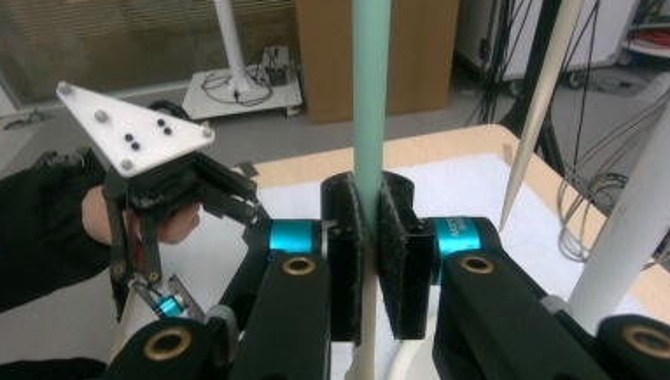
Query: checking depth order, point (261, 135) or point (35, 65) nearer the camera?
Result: point (261, 135)
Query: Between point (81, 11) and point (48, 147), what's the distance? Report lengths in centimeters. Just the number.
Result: 84
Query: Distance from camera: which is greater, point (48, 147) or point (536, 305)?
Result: point (48, 147)
